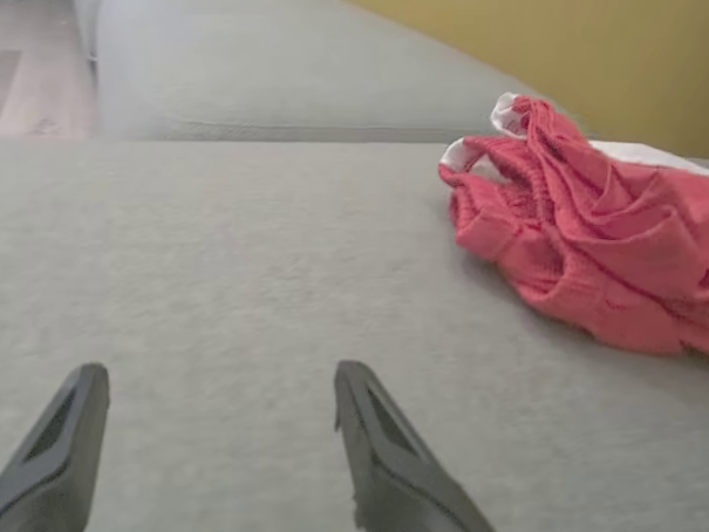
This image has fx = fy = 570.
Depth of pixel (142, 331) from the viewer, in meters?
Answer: Roughly 0.191 meters.
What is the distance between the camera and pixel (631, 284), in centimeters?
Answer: That's 23.9 centimeters.
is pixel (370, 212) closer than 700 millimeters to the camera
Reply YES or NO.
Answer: YES.
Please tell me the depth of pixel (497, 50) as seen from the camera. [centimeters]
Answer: It's about 103.3 centimeters away.
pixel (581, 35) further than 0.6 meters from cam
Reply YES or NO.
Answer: YES.
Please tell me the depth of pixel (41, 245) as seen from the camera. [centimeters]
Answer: Pixel (41, 245) sits about 22.4 centimeters away.
